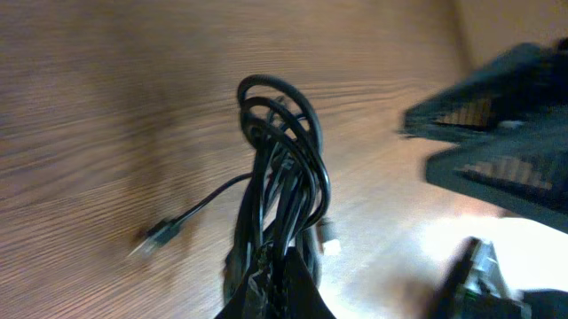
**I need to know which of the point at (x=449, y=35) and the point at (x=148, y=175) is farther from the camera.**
The point at (x=449, y=35)

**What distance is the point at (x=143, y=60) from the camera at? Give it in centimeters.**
19.2cm

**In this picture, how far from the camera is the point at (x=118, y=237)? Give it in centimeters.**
16.7cm

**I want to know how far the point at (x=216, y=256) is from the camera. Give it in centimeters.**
20.6cm

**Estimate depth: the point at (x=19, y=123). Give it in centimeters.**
14.5cm

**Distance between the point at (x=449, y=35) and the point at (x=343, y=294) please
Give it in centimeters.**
67.5cm

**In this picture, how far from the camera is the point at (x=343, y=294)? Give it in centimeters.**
29.2cm

